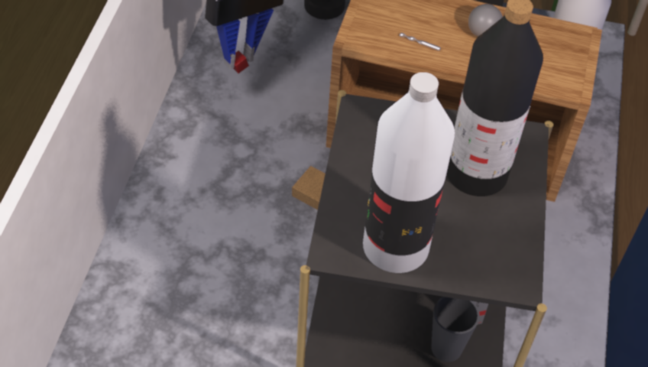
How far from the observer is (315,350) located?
159.5 cm

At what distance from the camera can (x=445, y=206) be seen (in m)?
1.398

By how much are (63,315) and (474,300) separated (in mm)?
667

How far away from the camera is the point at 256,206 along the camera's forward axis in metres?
1.775

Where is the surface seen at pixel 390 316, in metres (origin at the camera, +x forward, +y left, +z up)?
(1.639, -0.107, -0.212)

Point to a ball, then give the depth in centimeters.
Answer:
[483,18], 164.9 centimeters

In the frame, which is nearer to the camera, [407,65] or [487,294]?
[487,294]

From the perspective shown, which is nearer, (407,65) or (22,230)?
(22,230)

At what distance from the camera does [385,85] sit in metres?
1.945

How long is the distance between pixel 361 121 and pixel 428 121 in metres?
0.365

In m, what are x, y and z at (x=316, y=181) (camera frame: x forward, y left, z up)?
(1.781, 0.013, 0.003)

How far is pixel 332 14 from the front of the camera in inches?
81.00

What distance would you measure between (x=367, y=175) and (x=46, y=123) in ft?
1.474

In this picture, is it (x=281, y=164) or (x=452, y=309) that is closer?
(x=452, y=309)

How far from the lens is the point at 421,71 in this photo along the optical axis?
65.09 inches

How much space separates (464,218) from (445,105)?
56.8 centimetres

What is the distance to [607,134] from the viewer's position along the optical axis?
1.912 meters

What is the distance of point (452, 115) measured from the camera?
4.926 feet
